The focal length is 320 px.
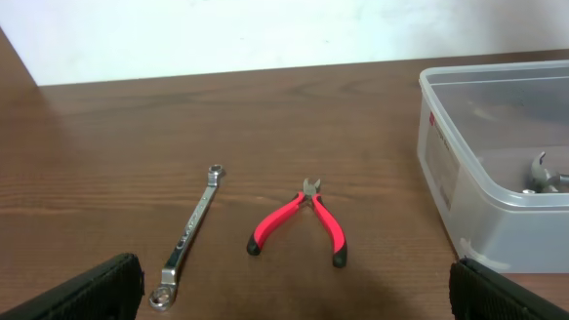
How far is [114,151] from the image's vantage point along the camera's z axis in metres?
0.44

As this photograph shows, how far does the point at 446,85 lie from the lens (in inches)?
12.37

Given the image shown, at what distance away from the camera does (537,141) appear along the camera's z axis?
1.171 ft

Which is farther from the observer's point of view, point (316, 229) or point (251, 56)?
point (251, 56)

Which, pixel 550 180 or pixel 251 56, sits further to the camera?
pixel 251 56

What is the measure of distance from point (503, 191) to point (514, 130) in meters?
0.20

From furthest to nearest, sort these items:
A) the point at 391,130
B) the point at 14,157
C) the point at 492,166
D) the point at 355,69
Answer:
1. the point at 355,69
2. the point at 14,157
3. the point at 391,130
4. the point at 492,166

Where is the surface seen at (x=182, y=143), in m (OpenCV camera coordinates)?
(-0.138, -0.022, 0.437)

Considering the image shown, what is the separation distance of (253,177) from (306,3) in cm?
33.6

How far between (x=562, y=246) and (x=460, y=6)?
46.3 centimetres

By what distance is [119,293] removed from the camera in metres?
0.09

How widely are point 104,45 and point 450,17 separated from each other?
0.62 meters

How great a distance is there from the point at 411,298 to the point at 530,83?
0.25 metres

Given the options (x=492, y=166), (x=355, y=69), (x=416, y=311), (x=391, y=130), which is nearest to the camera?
(x=416, y=311)

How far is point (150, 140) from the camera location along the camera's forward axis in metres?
0.45

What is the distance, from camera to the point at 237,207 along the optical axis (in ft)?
1.10

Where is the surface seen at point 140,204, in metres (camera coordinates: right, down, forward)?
(-0.159, 0.049, 0.354)

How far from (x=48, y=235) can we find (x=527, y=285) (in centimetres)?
44.4

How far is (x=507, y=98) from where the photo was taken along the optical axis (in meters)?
0.33

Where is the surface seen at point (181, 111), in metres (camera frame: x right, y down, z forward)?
(-0.164, -0.077, 0.511)

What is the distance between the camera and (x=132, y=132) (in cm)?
47.7

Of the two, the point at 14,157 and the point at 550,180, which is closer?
the point at 550,180

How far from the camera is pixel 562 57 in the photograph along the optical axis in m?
0.54
